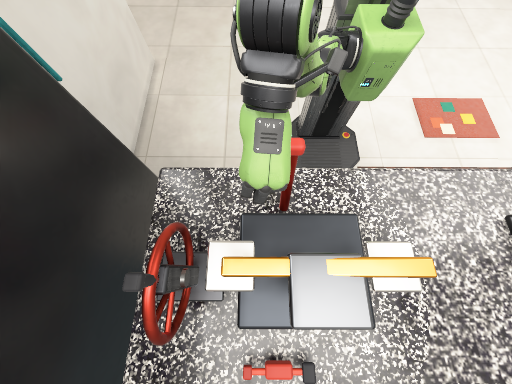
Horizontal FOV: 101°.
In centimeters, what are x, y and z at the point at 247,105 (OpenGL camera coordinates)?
(-1.0, 10.0, -24.5)

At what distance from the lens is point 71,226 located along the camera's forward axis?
1.269 feet

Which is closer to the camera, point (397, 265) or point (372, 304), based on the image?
point (397, 265)

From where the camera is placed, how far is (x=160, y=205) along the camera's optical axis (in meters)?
0.522

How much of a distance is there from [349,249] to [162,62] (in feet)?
7.414

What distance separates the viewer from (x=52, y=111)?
34.9cm

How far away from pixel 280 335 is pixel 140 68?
6.802 ft

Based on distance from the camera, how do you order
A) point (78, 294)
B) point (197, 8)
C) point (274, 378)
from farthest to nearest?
point (197, 8)
point (78, 294)
point (274, 378)

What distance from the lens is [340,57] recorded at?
249 mm

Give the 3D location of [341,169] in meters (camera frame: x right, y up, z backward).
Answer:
(0.226, 0.059, -0.559)

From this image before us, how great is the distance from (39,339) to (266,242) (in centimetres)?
40.6

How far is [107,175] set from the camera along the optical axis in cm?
48.0

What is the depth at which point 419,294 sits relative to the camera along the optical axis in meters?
0.457

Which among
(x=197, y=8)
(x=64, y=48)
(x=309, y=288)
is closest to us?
(x=309, y=288)

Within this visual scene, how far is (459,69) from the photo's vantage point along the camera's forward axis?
6.378 feet

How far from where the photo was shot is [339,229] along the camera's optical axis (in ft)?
1.595

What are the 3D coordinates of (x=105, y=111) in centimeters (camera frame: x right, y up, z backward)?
(-93.8, 50.1, -131.9)

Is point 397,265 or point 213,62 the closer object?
point 397,265

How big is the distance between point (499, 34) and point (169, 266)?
3545 millimetres

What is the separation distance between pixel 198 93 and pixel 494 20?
3112 mm

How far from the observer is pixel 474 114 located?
1758 millimetres

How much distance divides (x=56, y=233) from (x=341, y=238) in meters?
0.545

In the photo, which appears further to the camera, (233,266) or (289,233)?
(289,233)
